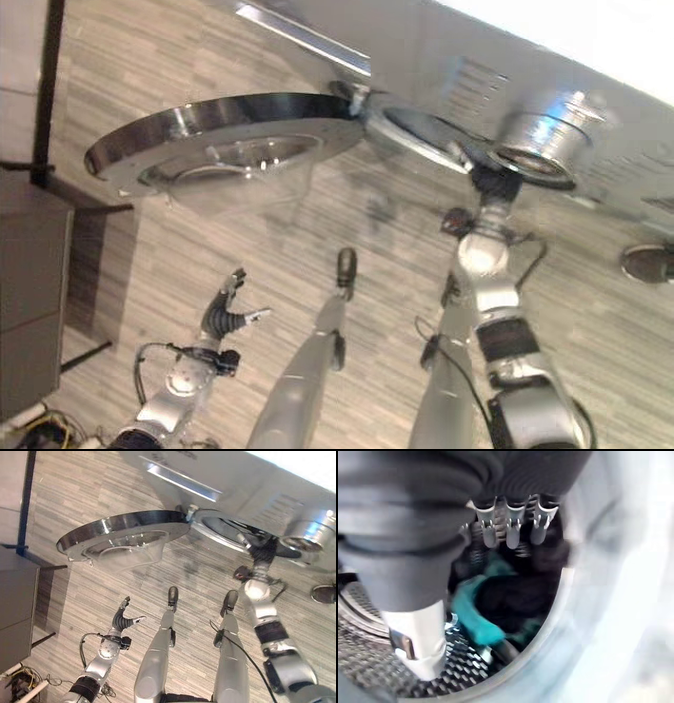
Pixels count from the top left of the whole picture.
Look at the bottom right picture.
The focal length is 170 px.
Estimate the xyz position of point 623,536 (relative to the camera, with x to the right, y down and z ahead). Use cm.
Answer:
(14.5, -5.5, 19.1)

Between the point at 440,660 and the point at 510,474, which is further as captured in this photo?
the point at 440,660

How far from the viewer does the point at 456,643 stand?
0.124m

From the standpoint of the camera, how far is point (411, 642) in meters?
0.065

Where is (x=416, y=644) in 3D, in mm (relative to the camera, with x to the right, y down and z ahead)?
(-33, 24, 67)

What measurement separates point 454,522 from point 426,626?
0.127 feet

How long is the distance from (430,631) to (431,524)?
0.137 ft

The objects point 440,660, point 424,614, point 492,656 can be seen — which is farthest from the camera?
point 492,656

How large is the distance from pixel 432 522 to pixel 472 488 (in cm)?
2.0

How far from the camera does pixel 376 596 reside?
4.8 centimetres

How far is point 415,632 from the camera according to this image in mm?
62

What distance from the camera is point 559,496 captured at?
84 mm

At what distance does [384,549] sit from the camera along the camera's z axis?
0.041m

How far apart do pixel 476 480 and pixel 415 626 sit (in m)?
0.053

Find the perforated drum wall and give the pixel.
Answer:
(369,661)

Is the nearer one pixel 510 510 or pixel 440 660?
pixel 440 660

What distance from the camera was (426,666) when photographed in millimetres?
78

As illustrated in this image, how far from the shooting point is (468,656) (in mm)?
126
